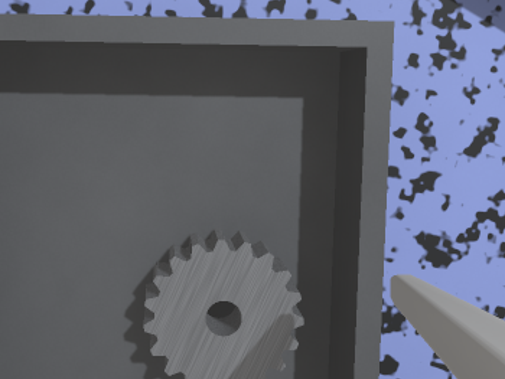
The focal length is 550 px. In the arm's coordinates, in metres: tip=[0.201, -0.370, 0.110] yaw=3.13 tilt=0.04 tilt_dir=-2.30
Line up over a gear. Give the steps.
Gear: pixel (233, 335)
Going straight down, the gripper lands at: (178, 237)
Offset right in the image ≈ 0.016 m
Offset up in the image ≈ -0.029 m
Image right, in the arm's axes = (cos(yaw), sin(yaw)) = (cos(3.13), sin(3.13)) = (-1.000, 0.012)
Image up, in the arm's axes = (-sin(yaw), cos(yaw)) = (-0.012, -1.000)
Move = offset right × image right + offset up × image up = 0.016 × (-1.000, 0.012) + (-0.029) × (-0.012, -1.000) = (-0.016, 0.029) m
New position = tip + move = (0.201, -0.370) + (-0.016, 0.029) = (0.185, -0.341) m
Length of the move = √((-0.016)² + 0.029²) = 0.033 m
Lined up already (within 0.02 m)? 0.033 ≥ 0.02, so no
